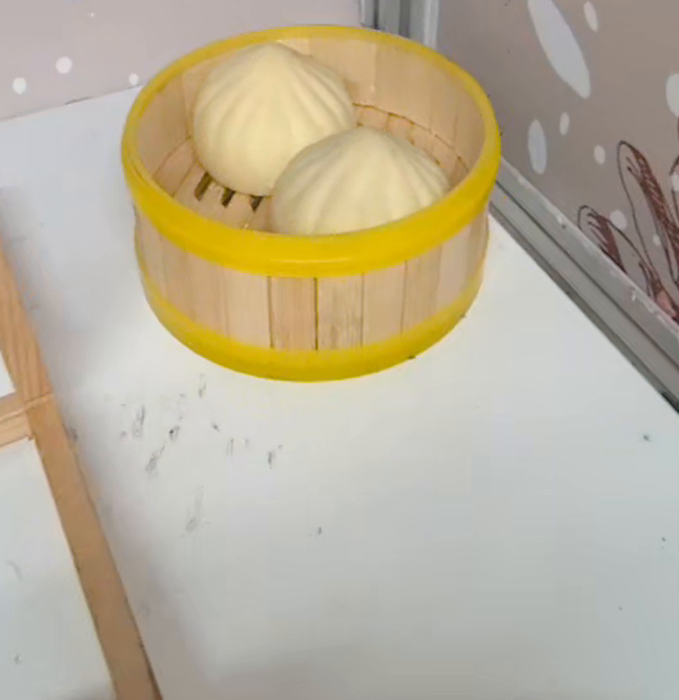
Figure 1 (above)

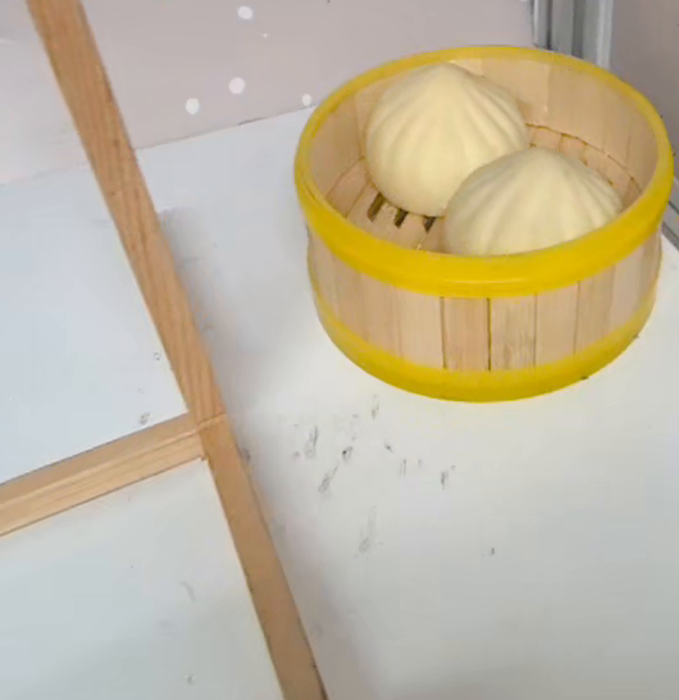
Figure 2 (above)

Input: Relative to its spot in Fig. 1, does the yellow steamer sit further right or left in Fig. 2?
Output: right
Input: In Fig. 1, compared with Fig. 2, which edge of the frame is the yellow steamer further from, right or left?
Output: right
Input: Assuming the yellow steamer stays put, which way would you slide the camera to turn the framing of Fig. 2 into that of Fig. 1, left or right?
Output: right
